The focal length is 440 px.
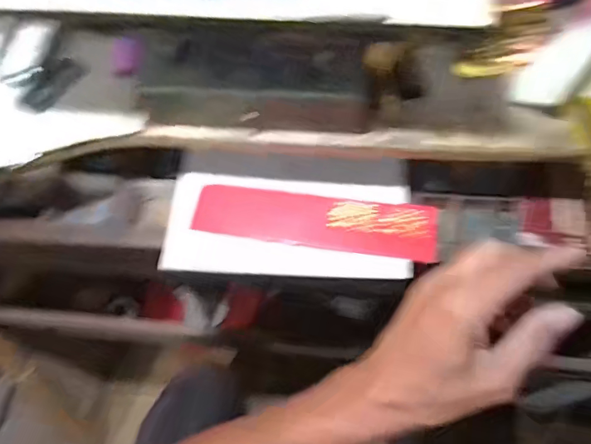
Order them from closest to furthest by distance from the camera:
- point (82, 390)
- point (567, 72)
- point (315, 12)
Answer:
1. point (315, 12)
2. point (567, 72)
3. point (82, 390)

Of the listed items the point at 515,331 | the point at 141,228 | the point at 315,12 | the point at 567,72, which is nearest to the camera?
the point at 315,12

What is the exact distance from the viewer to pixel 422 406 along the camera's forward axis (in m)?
0.27

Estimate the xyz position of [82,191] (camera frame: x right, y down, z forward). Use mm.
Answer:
(-220, -31, 474)

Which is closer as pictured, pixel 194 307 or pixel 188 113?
pixel 188 113

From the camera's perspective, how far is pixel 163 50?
318mm

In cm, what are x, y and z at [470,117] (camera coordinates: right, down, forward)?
(14.1, -8.3, 34.8)

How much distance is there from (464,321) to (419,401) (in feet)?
0.18

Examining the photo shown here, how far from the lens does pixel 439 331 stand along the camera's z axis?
0.862 ft

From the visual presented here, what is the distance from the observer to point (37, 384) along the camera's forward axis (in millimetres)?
805

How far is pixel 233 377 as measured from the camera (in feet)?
2.31

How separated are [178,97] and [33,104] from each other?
128mm

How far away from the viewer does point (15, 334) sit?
0.71 metres

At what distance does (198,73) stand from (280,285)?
45.2 centimetres

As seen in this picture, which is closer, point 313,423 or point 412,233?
point 313,423

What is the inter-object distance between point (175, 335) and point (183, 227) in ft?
1.23

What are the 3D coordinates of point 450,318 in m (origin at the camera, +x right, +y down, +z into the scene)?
(0.093, 0.058, 0.261)

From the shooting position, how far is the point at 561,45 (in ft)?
1.13

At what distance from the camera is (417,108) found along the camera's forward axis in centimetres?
35.5

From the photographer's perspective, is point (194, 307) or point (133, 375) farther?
point (133, 375)

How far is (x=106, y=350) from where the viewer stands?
0.98 metres

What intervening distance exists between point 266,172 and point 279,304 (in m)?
0.32

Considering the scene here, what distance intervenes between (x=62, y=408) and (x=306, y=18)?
0.89 meters
